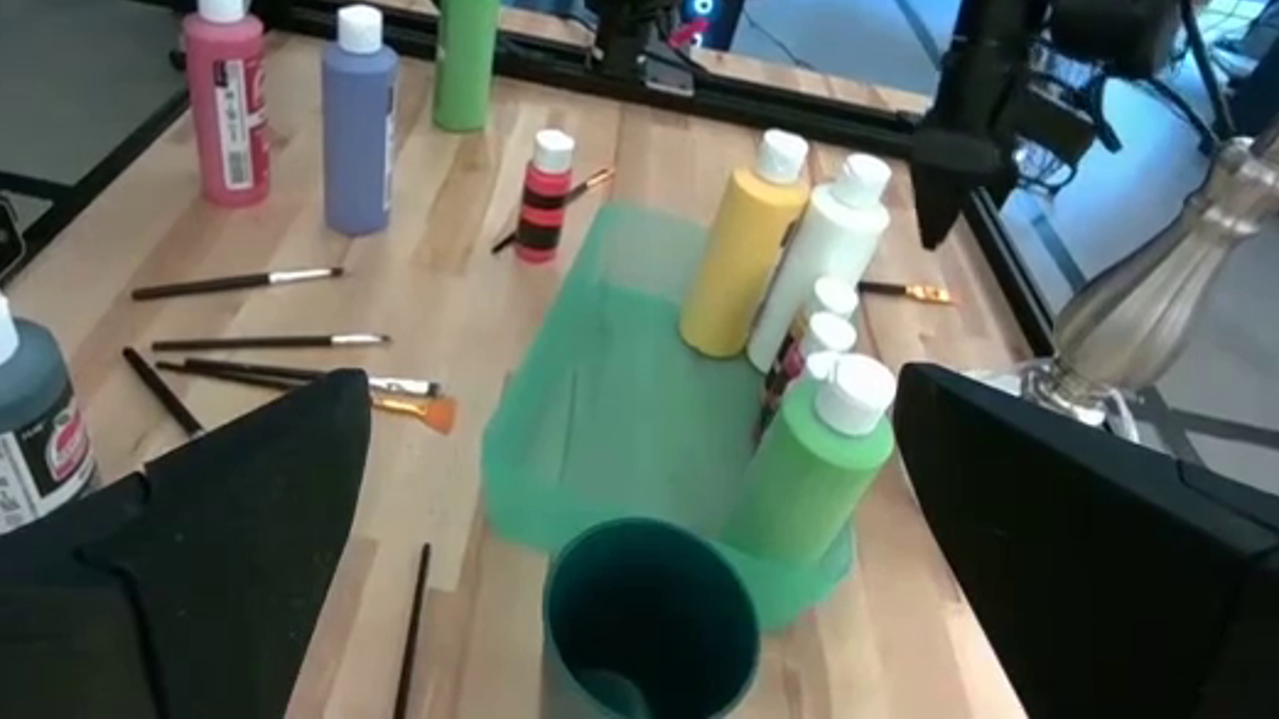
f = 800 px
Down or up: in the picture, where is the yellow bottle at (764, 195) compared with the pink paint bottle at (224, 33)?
Down.

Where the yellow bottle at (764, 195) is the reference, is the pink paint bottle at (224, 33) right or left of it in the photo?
Left.

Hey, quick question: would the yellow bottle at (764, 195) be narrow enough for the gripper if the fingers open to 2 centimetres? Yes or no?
No.

